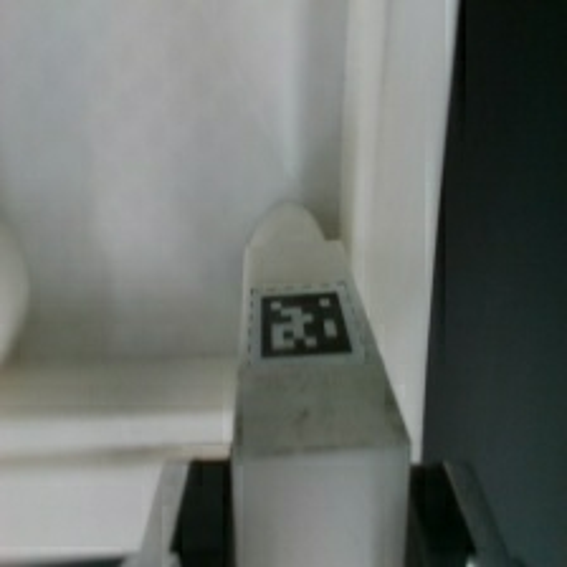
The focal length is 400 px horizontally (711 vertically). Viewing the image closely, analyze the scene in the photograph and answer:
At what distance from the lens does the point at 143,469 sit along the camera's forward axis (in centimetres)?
14.4

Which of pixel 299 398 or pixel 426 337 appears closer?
pixel 299 398

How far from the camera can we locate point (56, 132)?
0.145 metres

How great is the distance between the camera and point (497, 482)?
0.186m

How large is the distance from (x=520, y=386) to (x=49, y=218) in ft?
0.650

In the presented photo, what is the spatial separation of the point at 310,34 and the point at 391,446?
0.326 feet

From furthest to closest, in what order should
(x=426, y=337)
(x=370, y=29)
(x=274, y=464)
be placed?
1. (x=426, y=337)
2. (x=370, y=29)
3. (x=274, y=464)

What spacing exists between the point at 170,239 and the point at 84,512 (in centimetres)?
6.4

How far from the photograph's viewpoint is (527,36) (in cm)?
14.9

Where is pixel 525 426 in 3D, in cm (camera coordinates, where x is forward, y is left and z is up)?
(18.2, -10.8, -3.8)

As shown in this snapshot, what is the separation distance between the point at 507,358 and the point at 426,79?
0.300 feet

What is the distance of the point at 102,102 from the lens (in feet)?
0.474

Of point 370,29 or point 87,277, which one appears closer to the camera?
point 370,29

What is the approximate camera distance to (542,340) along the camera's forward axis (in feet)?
0.570

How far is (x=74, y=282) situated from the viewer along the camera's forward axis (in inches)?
6.15

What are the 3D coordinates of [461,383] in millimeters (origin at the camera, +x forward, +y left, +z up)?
(175, -76, -26)

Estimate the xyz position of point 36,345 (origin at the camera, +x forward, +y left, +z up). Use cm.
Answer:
(16.0, 10.0, -1.5)

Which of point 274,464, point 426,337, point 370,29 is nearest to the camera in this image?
point 274,464

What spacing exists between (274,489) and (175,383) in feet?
0.304

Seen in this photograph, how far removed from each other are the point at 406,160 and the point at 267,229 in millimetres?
51

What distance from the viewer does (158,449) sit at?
14.2cm

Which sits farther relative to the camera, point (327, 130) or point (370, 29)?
point (327, 130)

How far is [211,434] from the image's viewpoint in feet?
0.466
